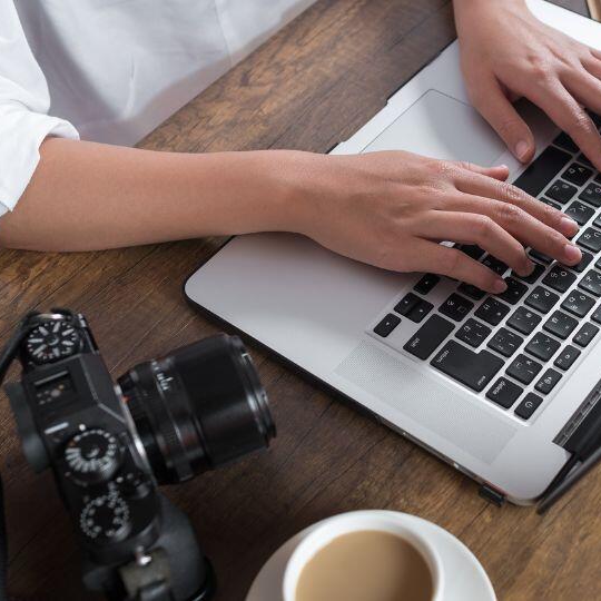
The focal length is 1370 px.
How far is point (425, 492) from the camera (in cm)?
81.1
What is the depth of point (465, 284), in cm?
88.1
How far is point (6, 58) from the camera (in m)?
0.928
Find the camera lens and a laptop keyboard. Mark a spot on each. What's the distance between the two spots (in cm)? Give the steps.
Camera lens: pixel (197, 407), depth ≈ 74.2 cm
Laptop keyboard: pixel (560, 293), depth ≈ 87.6 cm
Offset in the image plane ≈ 22.1 cm
Depth offset = 87.6 - 74.2 = 13.4 cm
Distance = √(offset in the image plane² + depth offset²) = √(22.1² + 13.4²) = 25.8 cm
